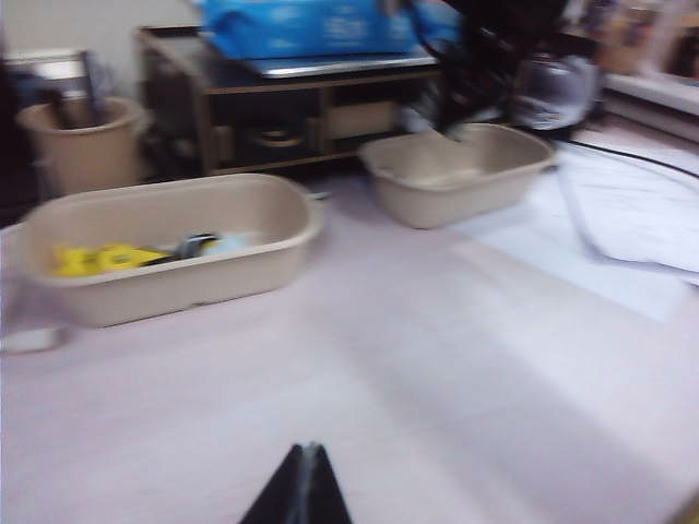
**Say whether the surface at <220, 499> is located less than 100 mm from the camera that shot this.**
no

**Say whether the surface at <540, 427> is located less than 390 mm from the camera that shot this.**
yes

**Say whether the surface at <519, 221> is located less than 800 mm from the camera that shot this.**
yes

**Say whether the surface at <218, 248> is located less than 200 mm from the camera that shot this.**
no

**Say whether the surface at <300, 157> is located less than 190 mm from the camera that shot this.**
no

